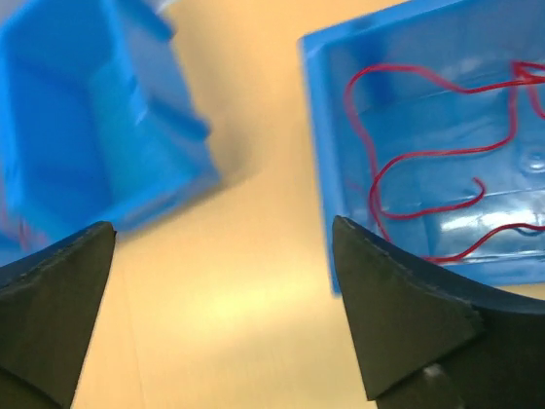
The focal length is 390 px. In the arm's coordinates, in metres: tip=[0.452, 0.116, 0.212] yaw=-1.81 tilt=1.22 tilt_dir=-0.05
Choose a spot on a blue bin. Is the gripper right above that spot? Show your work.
Blue bin: pixel (463, 31)
Going straight down, the gripper lands at: (337, 262)
Error right in the image ≈ 0.105 m
Error up in the image ≈ 0.119 m
Image right, in the arm's axes = (cos(yaw), sin(yaw)) = (cos(-1.81), sin(-1.81)) = (-0.237, -0.972)
Image up, in the arm's axes = (-sin(yaw), cos(yaw)) = (0.972, -0.237)
Move = error right × image right + error up × image up = 0.105 × (-0.237, -0.972) + 0.119 × (0.972, -0.237) = (0.091, -0.130) m
Goal = tip + move = (0.452, 0.116) + (0.091, -0.130) = (0.543, -0.014) m
Length of the move = √(0.091² + (-0.130)²) = 0.159 m
Lined up (within 0.02 m)? 0.159 ≥ 0.02, so no
